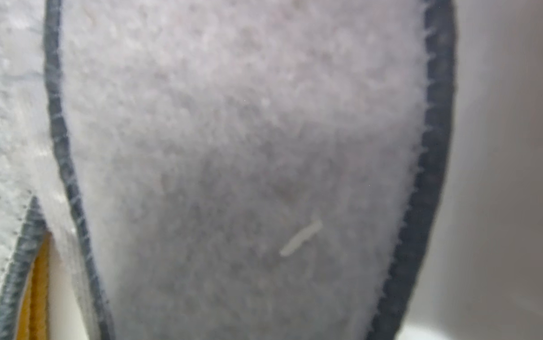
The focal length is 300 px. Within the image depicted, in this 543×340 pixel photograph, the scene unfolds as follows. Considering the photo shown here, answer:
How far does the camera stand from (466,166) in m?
0.113

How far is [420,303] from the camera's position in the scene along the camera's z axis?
0.382ft

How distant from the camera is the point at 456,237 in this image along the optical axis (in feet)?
0.377

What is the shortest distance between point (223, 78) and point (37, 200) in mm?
61

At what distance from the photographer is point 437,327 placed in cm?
11.7

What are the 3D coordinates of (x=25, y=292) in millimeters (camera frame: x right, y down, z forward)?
(-74, 34, 80)

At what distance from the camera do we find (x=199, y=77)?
0.060m

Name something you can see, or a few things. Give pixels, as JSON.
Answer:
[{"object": "grey insole", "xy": [241, 141]}]

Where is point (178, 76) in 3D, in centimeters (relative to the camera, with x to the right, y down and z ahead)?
(-1.9, -1.8, 5.9)

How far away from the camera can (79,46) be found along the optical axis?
60 millimetres

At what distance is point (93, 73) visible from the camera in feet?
0.197

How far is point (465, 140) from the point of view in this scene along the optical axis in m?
0.112
